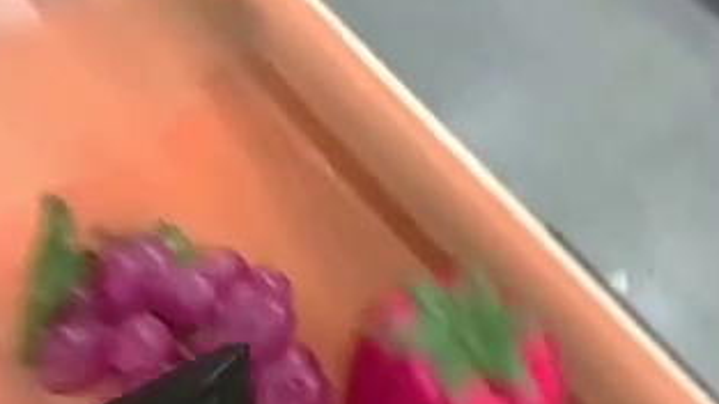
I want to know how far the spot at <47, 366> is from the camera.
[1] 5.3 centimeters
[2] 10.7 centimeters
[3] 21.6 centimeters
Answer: 3
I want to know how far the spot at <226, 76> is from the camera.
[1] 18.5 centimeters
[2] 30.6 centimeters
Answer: 2
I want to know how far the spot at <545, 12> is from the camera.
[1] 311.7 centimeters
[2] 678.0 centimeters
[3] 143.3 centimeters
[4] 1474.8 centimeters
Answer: 3
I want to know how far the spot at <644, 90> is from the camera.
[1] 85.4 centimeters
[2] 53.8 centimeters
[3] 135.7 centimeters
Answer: 3
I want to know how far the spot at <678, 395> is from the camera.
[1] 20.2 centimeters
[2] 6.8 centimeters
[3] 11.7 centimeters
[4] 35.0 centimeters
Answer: 1
